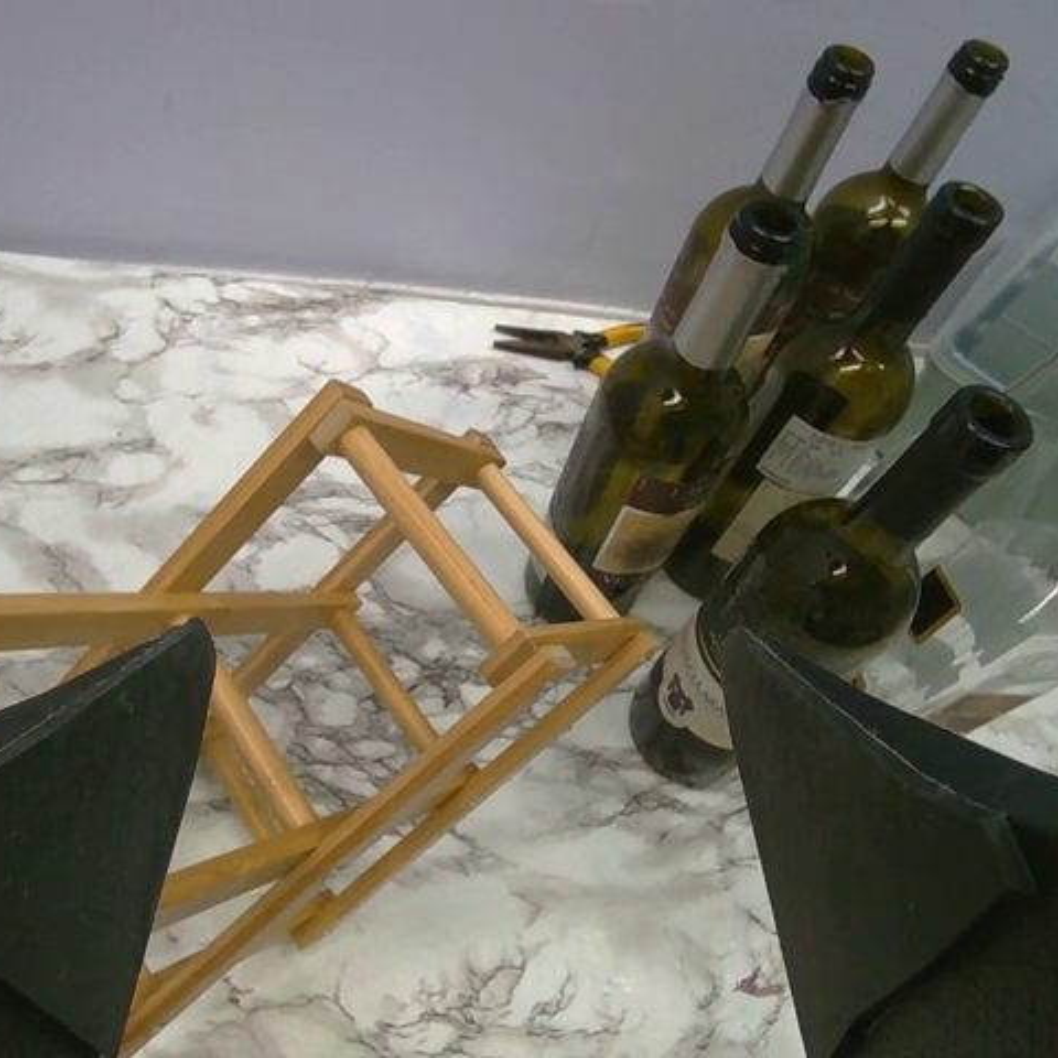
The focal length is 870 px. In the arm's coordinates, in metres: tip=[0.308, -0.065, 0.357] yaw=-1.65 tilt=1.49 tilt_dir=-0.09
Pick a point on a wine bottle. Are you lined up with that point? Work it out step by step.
Wine bottle: pixel (838, 386)
Going straight down, the gripper lands at: (352, 971)
Offset right in the picture ≈ 0.201 m
Offset up in the picture ≈ 0.237 m
Picture right, in the arm's axes = (cos(yaw), sin(yaw)) = (cos(-1.65), sin(-1.65)) = (-0.079, -0.997)
Picture up, in the arm's axes = (-sin(yaw), cos(yaw)) = (0.997, -0.079)
Move = offset right * picture right + offset up * picture up = 0.201 * (-0.079, -0.997) + 0.237 * (0.997, -0.079) = (0.220, -0.219) m
Goal = tip + move = (0.308, -0.065) + (0.220, -0.219) = (0.528, -0.284) m
Length of the move = sqrt(0.220^2 + (-0.219)^2) = 0.310 m
Lined up (within 0.02 m)? 0.310 >= 0.02, so no
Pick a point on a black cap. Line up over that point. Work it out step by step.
Black cap: pixel (843, 76)
Going straight down, the gripper lands at: (352, 971)
Offset right in the picture ≈ 0.177 m
Offset up in the picture ≈ 0.346 m
Picture right, in the arm's axes = (cos(yaw), sin(yaw)) = (cos(-1.65), sin(-1.65)) = (-0.079, -0.997)
Picture up, in the arm's axes = (-sin(yaw), cos(yaw)) = (0.997, -0.079)
Move = offset right * picture right + offset up * picture up = 0.177 * (-0.079, -0.997) + 0.346 * (0.997, -0.079) = (0.331, -0.204) m
Goal = tip + move = (0.308, -0.065) + (0.331, -0.204) = (0.639, -0.269) m
Length of the move = sqrt(0.331^2 + (-0.204)^2) = 0.389 m
Lined up before the move (within 0.02 m)? 0.389 >= 0.02, so no
